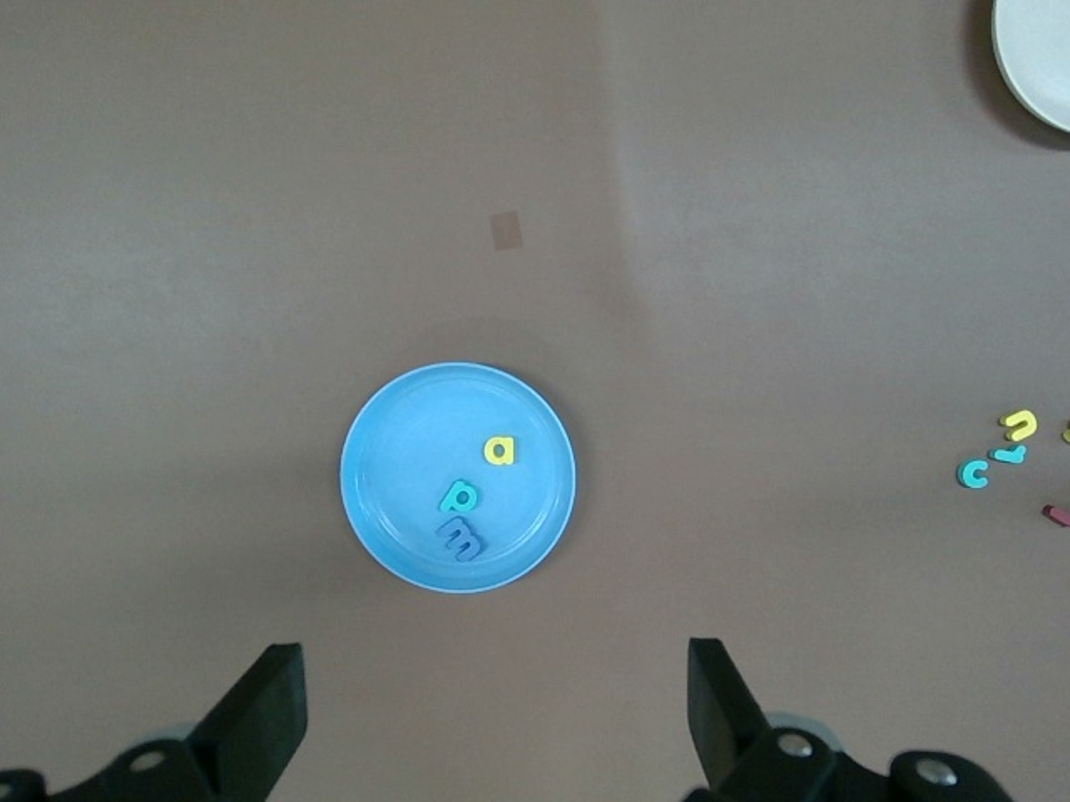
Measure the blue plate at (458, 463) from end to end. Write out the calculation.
Real size ≈ 19.7 cm
Edge pixels: (341, 477), (574, 477)
Size in the image = 574 − 341 = 233 px
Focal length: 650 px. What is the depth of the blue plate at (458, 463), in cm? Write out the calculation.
Distance = focal length × real size ÷ size in the image = 650 × 19.7 ÷ 233 = 55.0 cm
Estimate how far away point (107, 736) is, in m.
0.60
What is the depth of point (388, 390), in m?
0.54
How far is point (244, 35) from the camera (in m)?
0.53
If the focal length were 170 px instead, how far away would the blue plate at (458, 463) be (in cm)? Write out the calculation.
Distance = focal length × real size ÷ size in the image = 170 × 19.7 ÷ 233 = 14.4 cm
